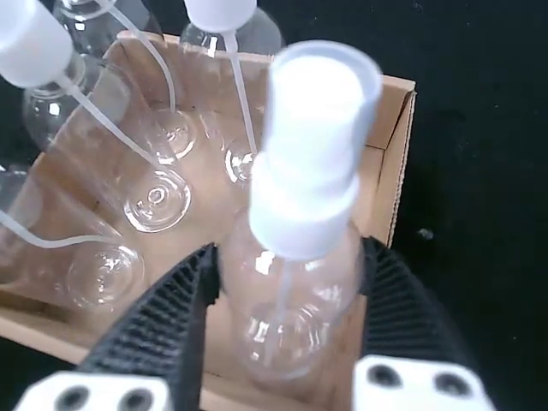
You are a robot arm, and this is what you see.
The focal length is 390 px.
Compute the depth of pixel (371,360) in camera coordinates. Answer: 8.0 cm
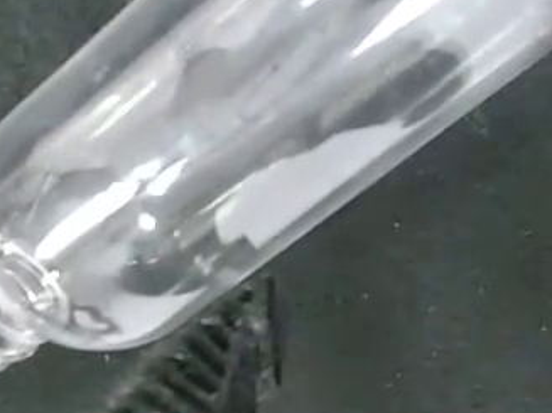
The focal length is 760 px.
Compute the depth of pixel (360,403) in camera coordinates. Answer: 16.4 cm
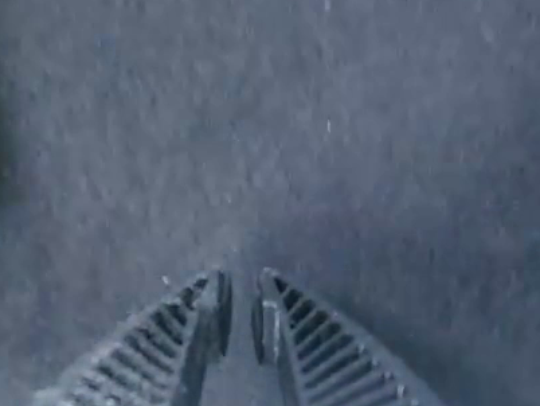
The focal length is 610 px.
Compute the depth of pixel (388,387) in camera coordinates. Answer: 9.4 cm
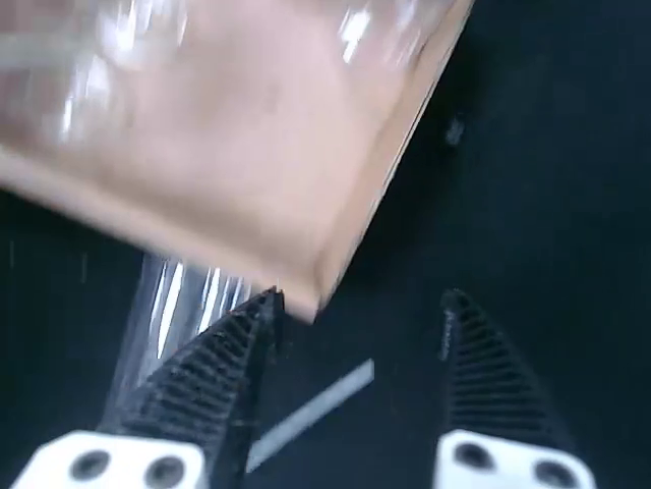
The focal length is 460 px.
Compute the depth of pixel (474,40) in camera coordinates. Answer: 20.3 cm
